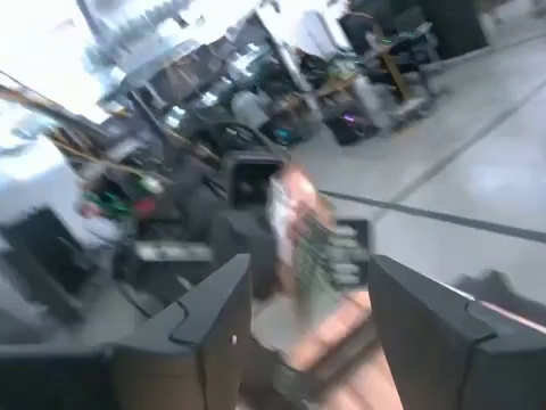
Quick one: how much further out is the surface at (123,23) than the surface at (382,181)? 0.68 metres
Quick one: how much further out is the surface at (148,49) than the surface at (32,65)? 1.03 metres
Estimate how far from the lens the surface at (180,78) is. 5.22 metres
